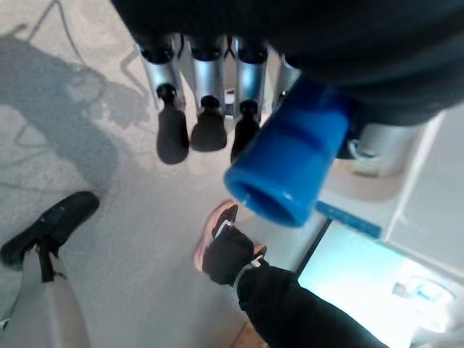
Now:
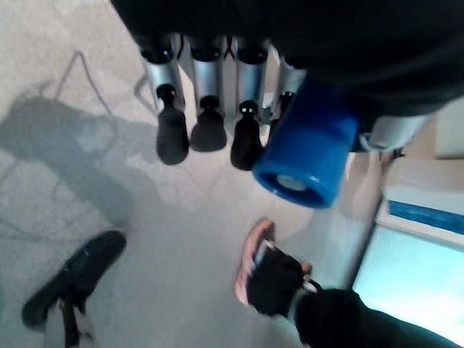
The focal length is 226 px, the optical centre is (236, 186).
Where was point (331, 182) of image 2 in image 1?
moved
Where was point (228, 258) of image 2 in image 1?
[192, 230]
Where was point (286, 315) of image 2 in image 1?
[232, 285]
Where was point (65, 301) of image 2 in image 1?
[41, 246]
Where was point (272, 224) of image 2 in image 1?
[235, 206]
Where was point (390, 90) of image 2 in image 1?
on the gripper
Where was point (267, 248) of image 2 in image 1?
[226, 226]
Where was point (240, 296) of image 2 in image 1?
[197, 264]
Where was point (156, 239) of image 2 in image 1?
[128, 205]
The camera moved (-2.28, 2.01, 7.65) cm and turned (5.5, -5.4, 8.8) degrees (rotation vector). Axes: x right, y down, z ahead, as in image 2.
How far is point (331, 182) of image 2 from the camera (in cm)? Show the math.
Same point in image 1: it moved, so can't triangulate
Depth by eye: about 9.4 cm
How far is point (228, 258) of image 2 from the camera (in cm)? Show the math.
Same point in image 1: (192, 230)
Lens distortion: small
With the camera's turn undone = (192, 230) rotated by (-5.5, 5.4, -8.8) degrees = (222, 257)
Shift in x = 222 - 228 = -6 px, too small to triangulate
Depth by eye: about 70.5 cm
